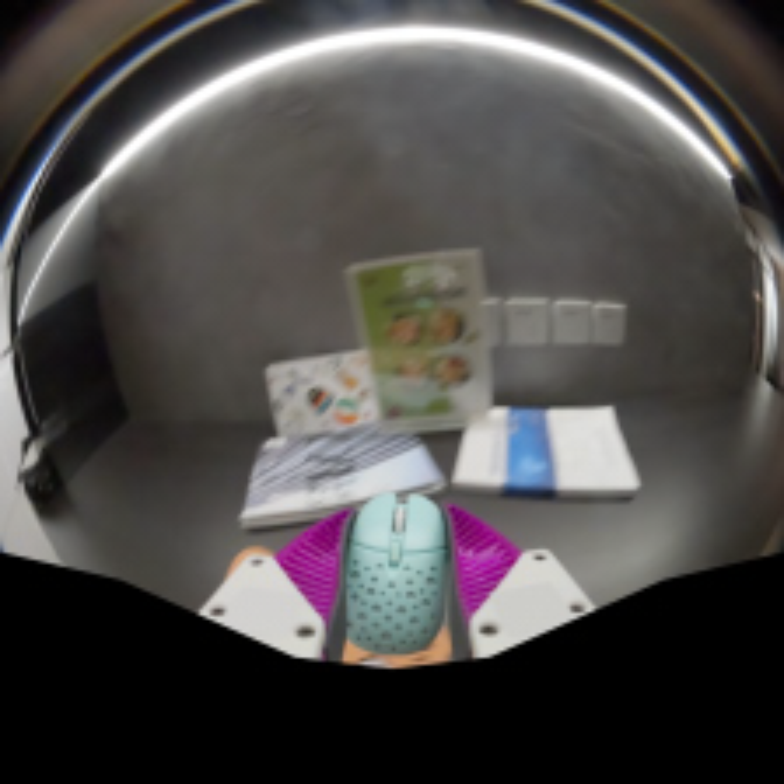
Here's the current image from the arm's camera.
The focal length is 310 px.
Determine the vector, in cm, from the camera's origin to the picture card, with components along x right, y down, z forward. (4.9, -8.4, 50.8)
Suppose the camera sits at the origin with axes x right, y down, z forward. Where, in cm, is the striped notebook? (-7.9, 13.9, 45.7)
Camera-frame coordinates of the blue-banded book (x right, y down, z forward), in cm? (24.7, 9.5, 45.0)
